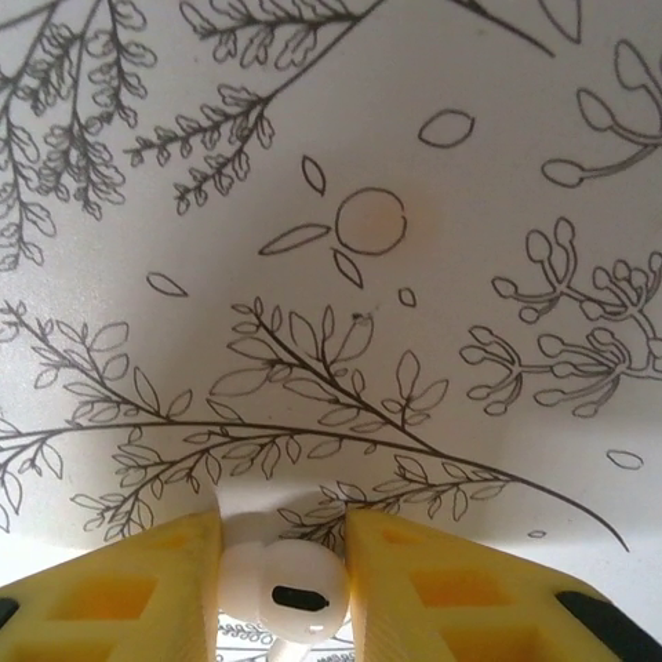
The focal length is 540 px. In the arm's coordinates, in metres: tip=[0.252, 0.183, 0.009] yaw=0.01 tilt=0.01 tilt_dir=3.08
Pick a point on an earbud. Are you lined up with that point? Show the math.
Earbud: pixel (287, 586)
Going straight down, the gripper lands at: (283, 535)
Error right in the image ≈ 0.001 m
Error up in the image ≈ 0.001 m
Image right, in the arm's axes = (cos(yaw), sin(yaw)) = (cos(0.01), sin(0.01)) = (1.000, 0.010)
Image up, in the arm's axes = (-sin(yaw), cos(yaw)) = (-0.010, 1.000)
Move = error right × image right + error up × image up = 0.001 × (1.000, 0.010) + 0.001 × (-0.010, 1.000) = (0.001, 0.001) m
New position = tip + move = (0.252, 0.183) + (0.001, 0.001) = (0.253, 0.184) m
Distance to move = √(0.001² + 0.001²) = 0.001 m
Lined up (within 0.02 m)? 0.001 < 0.02, so yes
